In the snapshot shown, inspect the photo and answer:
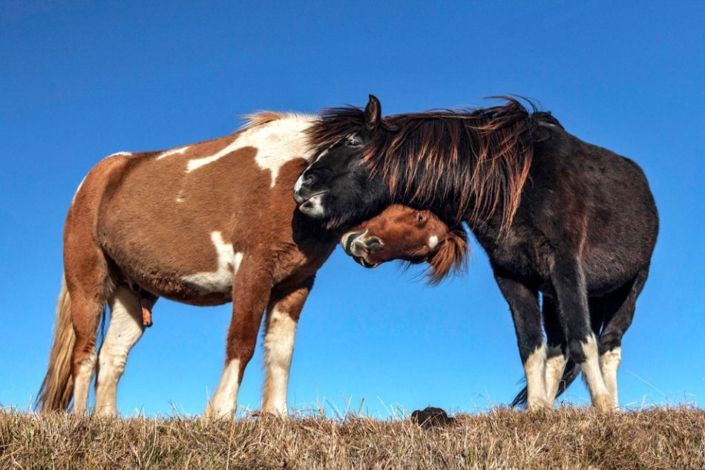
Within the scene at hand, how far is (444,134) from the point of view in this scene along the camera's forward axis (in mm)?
5383

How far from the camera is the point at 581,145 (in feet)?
17.6

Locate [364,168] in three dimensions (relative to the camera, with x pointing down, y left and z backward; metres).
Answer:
(-0.48, -0.09, -5.31)

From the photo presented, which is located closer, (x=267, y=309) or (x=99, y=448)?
(x=99, y=448)

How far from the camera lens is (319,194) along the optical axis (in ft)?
17.0

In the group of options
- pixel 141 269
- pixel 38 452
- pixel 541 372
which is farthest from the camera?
pixel 141 269

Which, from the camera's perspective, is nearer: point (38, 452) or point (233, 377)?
point (38, 452)

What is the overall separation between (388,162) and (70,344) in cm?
359

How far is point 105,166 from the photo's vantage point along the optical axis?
22.6 feet

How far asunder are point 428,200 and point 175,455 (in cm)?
263

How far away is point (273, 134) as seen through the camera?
19.9ft

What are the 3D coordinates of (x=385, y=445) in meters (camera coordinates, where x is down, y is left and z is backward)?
(1.04, -0.16, -3.61)

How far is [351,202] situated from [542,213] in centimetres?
134

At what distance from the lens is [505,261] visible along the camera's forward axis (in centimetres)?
504

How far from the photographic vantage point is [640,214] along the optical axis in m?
5.25

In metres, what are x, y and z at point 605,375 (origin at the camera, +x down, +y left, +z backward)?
(0.97, -1.75, -5.03)

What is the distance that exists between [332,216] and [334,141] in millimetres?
657

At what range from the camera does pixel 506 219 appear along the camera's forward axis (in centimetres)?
496

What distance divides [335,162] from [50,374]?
3.50 metres

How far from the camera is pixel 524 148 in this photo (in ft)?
17.1

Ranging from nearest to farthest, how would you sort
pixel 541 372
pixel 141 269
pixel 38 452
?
1. pixel 38 452
2. pixel 541 372
3. pixel 141 269

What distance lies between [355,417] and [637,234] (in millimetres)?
2474
